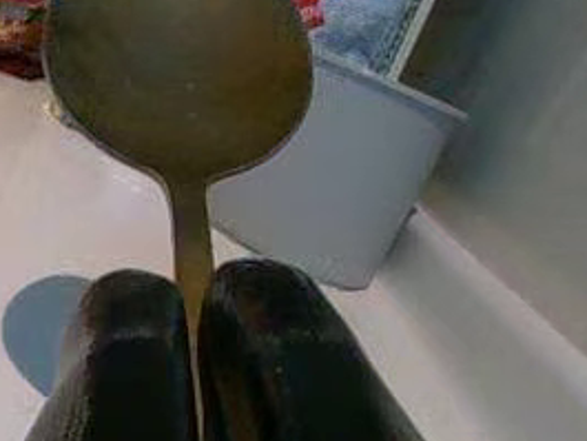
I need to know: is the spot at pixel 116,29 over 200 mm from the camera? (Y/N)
N
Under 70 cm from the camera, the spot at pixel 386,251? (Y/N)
Y
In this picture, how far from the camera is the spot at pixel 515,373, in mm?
Looks like 276 mm.
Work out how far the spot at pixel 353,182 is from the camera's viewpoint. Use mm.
The spot at pixel 353,182 sits about 357 mm away.
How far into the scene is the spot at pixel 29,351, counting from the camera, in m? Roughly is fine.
Approximately 0.18 m.
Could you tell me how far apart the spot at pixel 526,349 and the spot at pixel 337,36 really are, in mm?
roughly 193 mm
